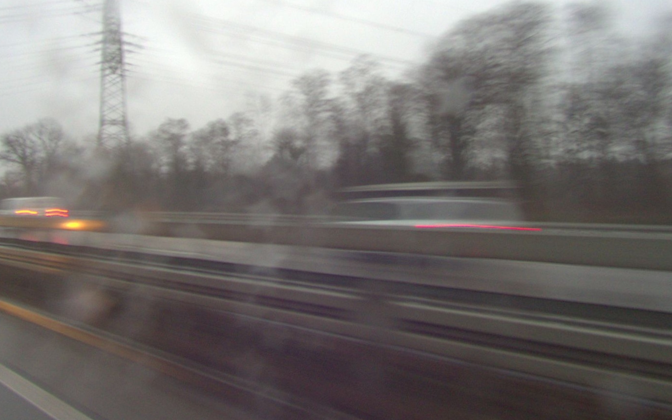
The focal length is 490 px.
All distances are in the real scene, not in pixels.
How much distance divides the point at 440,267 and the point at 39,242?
7394 millimetres

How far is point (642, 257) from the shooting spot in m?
2.84

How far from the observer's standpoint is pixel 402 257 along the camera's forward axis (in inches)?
141

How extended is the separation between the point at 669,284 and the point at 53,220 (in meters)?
26.9

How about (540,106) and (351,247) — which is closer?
(351,247)

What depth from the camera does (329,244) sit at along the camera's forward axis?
411 centimetres

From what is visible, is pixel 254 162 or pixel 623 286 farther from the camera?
pixel 254 162

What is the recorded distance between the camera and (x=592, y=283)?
10.1ft

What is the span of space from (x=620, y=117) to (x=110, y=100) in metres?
39.1

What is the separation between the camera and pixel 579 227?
3008 mm

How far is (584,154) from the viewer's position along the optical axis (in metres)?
44.8

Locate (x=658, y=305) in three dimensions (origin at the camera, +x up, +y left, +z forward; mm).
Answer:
(-579, -1995, 3253)

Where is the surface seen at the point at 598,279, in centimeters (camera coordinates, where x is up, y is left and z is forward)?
(-40, -157, 309)

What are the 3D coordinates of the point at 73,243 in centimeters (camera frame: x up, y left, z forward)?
(-52, 415, 737)

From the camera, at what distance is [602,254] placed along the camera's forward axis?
296 centimetres

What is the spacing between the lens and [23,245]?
8.25 m

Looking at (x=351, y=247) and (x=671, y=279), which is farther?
(x=351, y=247)

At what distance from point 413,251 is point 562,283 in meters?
0.98

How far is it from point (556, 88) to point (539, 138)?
5458mm

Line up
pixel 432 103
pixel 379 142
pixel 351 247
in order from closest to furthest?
1. pixel 351 247
2. pixel 432 103
3. pixel 379 142

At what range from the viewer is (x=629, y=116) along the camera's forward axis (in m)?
35.1

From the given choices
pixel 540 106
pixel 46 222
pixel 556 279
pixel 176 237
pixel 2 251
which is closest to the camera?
pixel 556 279

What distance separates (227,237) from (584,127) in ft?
153
